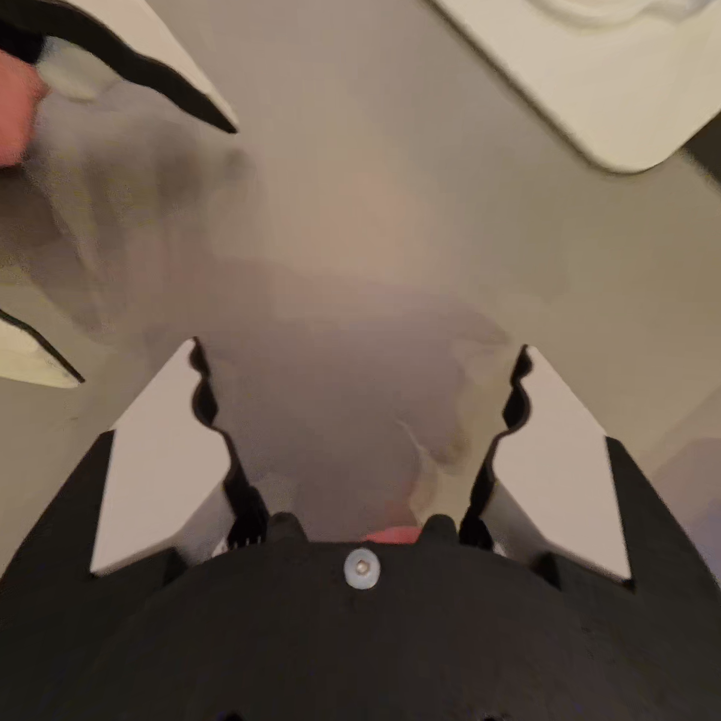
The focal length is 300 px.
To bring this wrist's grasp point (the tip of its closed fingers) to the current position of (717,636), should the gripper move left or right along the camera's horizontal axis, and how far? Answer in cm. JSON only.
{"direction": "right", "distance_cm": 5.4}

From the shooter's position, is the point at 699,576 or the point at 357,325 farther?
the point at 357,325

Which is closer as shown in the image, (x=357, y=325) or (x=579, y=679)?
(x=579, y=679)

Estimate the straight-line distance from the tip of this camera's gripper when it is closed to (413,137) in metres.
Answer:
0.11

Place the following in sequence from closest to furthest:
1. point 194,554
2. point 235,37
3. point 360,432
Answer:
point 194,554 → point 360,432 → point 235,37

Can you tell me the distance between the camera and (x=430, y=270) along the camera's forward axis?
0.501ft

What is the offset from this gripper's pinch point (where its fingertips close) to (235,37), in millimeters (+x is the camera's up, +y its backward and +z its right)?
(158, -10, -67)

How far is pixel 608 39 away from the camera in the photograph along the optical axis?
0.558 ft

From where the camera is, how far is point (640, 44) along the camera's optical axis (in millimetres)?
171

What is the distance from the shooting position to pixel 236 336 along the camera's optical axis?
0.14m

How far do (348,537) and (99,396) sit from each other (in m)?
0.13

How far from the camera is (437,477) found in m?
0.14

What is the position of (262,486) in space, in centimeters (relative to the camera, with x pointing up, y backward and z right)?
(-5.7, -13.6, -4.4)

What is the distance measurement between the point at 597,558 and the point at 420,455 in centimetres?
8.8

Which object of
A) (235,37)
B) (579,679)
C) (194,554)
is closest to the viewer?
(579,679)

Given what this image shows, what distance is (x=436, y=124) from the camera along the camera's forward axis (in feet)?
0.54

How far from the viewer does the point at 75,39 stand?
104 millimetres

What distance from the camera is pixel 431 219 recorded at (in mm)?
156

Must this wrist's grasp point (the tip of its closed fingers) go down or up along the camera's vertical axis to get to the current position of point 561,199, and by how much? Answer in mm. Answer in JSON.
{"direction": "up", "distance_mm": 71}

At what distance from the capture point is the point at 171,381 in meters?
0.10

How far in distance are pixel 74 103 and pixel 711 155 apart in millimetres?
341

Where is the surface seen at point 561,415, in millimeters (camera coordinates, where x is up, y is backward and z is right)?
(-16, -86, 57)

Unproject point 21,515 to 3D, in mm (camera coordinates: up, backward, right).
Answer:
(-66, -130, -145)

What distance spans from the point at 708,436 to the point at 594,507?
14.8 centimetres

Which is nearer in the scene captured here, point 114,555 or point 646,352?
point 114,555

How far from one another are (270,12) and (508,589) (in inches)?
10.44

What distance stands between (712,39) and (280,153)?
25.6 cm
